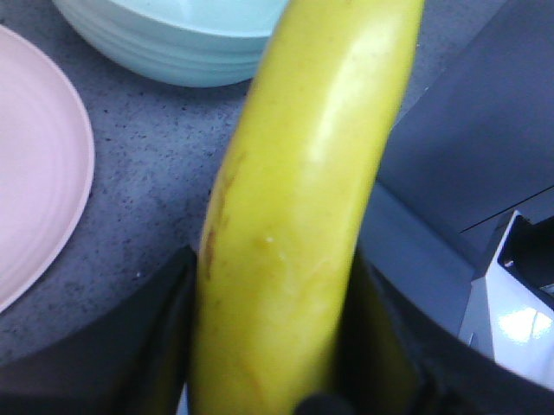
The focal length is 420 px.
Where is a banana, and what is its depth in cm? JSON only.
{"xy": [295, 181], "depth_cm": 9.6}
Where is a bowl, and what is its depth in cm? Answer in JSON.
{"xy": [202, 43], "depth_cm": 21.4}
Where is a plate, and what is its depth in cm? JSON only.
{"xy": [47, 147], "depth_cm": 24.3}
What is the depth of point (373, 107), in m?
0.104
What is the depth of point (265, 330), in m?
0.093
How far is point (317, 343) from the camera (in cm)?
9.7
